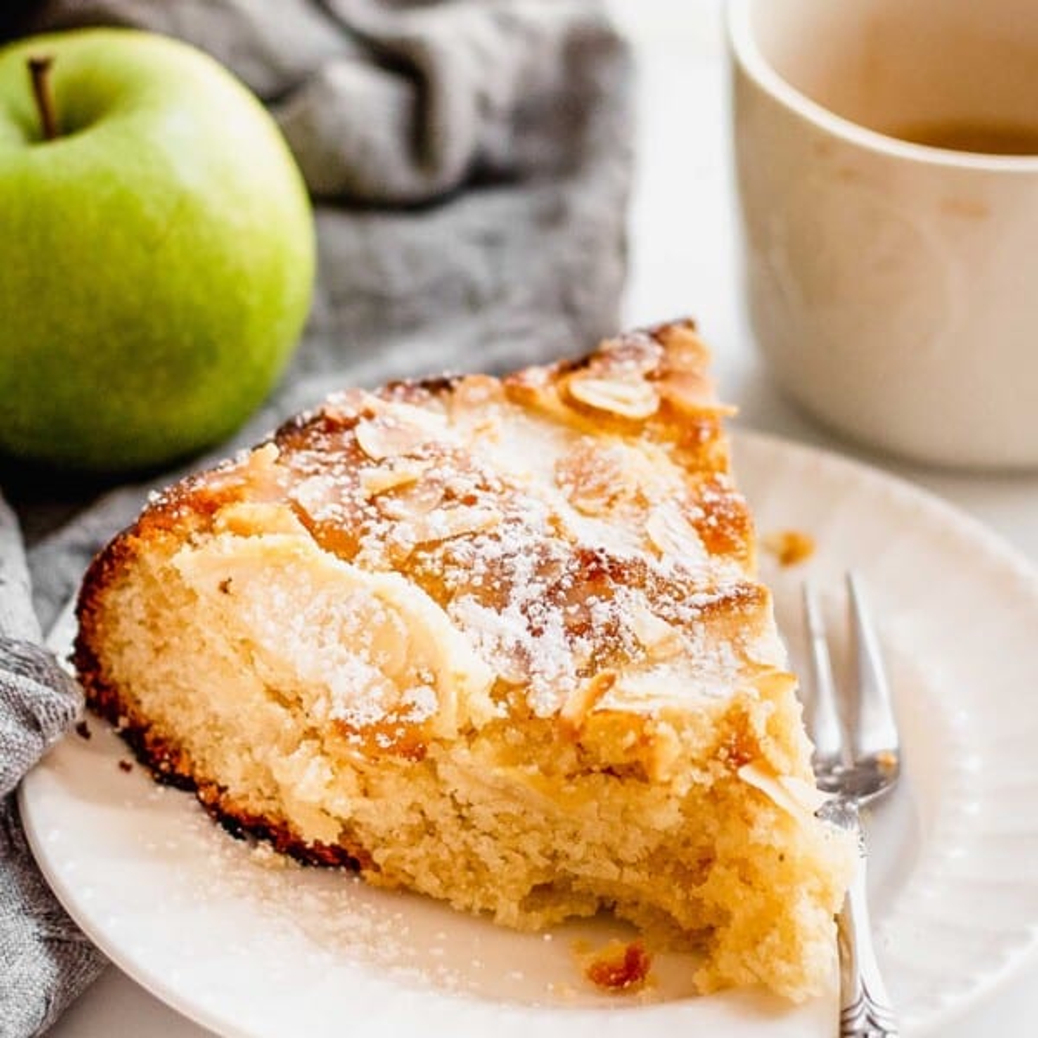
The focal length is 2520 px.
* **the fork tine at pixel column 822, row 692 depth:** 41 cm
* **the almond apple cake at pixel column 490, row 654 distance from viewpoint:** 37 cm
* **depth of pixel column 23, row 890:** 38 cm
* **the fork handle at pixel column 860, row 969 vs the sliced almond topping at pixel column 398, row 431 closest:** The fork handle
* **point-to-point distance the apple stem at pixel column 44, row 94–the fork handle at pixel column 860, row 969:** 21 cm
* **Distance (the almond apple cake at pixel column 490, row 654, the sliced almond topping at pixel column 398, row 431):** 5 cm
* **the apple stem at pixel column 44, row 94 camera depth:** 44 cm
